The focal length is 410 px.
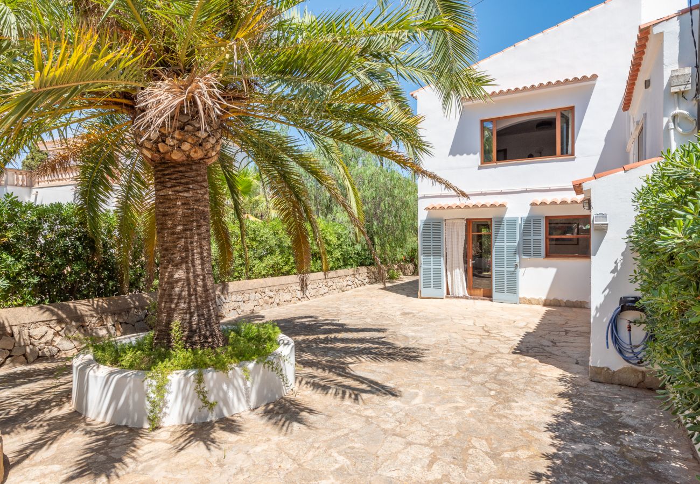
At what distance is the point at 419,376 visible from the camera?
5.63 m

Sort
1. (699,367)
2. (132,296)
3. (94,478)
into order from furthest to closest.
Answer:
(132,296)
(94,478)
(699,367)

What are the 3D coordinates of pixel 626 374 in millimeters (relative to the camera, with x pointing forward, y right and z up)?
(5137, 3503, -1682)

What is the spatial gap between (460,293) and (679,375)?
10.3 meters

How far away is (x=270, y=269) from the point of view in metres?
11.6

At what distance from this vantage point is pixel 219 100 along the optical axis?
4285 mm

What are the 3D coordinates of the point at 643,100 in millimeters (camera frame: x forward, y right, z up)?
(7531, 5447, 2626)

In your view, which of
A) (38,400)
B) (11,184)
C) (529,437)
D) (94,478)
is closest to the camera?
(94,478)

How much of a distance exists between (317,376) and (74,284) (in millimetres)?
4853

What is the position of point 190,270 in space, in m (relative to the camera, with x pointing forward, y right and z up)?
(5.01, -1.97, -0.36)

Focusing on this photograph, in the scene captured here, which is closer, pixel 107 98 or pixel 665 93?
pixel 107 98

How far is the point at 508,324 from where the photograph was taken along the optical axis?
8.95m

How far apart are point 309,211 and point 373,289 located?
8.76 meters

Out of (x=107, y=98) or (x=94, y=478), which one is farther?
(x=107, y=98)

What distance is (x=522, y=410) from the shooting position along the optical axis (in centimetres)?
451

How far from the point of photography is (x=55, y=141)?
5.95 metres

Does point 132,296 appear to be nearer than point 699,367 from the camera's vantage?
No

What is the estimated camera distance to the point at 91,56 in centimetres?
289

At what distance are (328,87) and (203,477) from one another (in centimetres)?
353

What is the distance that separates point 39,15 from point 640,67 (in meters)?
9.09

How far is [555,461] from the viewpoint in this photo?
3.47 metres

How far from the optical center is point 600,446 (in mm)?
3699

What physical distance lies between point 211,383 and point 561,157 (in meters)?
10.5
